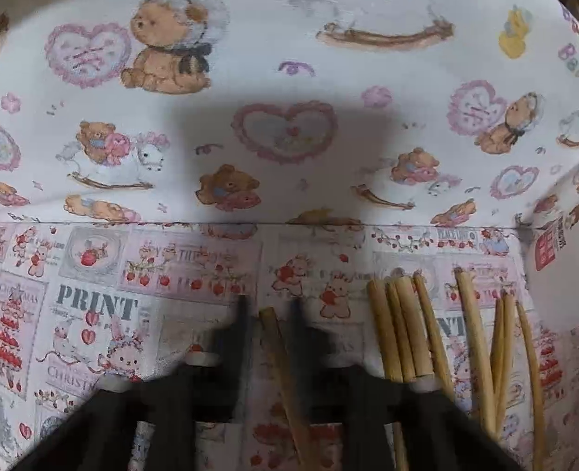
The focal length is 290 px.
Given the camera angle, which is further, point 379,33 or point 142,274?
point 142,274

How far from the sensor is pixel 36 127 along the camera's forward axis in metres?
0.072

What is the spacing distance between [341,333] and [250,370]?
4.5 centimetres

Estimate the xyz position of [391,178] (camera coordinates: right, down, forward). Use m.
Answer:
(0.046, -0.025, 0.122)

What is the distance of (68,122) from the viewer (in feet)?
0.248

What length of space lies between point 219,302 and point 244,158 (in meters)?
0.067

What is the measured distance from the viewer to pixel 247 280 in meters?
0.136

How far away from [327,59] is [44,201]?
15.6 cm

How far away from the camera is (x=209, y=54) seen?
0.217 feet

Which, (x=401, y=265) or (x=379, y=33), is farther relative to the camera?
(x=401, y=265)

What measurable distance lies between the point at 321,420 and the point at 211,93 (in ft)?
0.333

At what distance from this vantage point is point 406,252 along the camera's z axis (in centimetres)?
15.2

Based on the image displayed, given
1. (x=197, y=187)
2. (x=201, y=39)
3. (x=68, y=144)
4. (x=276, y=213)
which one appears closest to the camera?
(x=201, y=39)

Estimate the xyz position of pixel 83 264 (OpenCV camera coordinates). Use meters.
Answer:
(-0.114, 0.017, 0.129)

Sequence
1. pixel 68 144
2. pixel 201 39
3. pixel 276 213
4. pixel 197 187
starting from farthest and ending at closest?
pixel 276 213
pixel 197 187
pixel 68 144
pixel 201 39

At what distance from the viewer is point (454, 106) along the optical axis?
8.3 cm

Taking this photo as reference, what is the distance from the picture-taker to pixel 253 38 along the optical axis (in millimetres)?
63

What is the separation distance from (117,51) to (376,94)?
0.265ft

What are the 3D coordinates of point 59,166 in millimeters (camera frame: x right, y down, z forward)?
(-102, -31, 94)

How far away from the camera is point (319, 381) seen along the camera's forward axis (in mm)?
74

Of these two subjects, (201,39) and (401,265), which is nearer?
(201,39)

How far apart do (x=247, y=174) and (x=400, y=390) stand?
98mm

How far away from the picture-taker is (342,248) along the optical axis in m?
0.149
